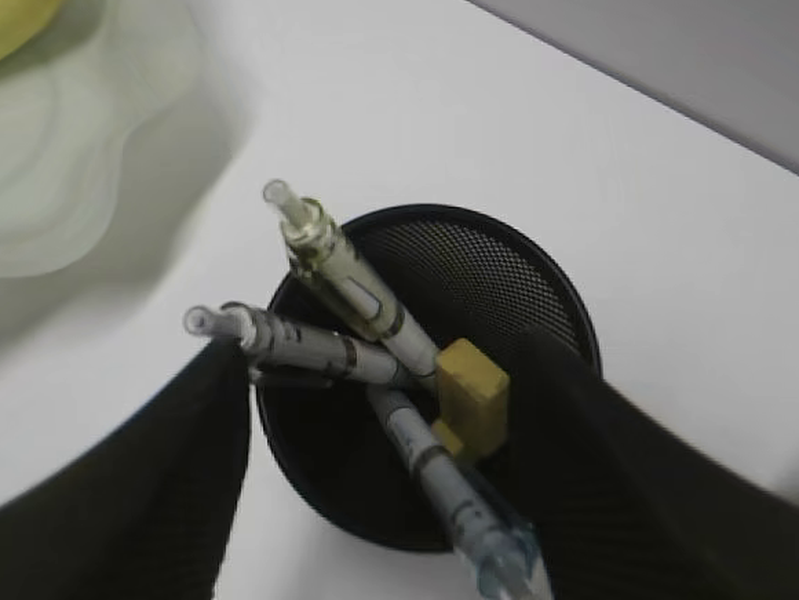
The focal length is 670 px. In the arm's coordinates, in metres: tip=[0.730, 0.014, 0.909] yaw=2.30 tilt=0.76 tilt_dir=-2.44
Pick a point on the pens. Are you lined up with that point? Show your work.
Pens: at (345, 282)
Spot straight below the gripper: (372, 414)
Error right in the image ≈ -0.007 m
Error up in the image ≈ 0.028 m
Image right, in the arm's axes = (cos(yaw), sin(yaw)) = (cos(2.30), sin(2.30)) = (-0.666, 0.746)
Image up, in the arm's axes = (-sin(yaw), cos(yaw)) = (-0.746, -0.666)
Move = error right × image right + error up × image up = -0.007 × (-0.666, 0.746) + 0.028 × (-0.746, -0.666) = (-0.016, -0.024) m
Goal = tip + move = (0.730, 0.014) + (-0.016, -0.024) = (0.714, -0.010) m
Distance to move = √((-0.016)² + (-0.024)²) = 0.029 m
Lined up (within 0.02 m)? 0.029 ≥ 0.02, so no
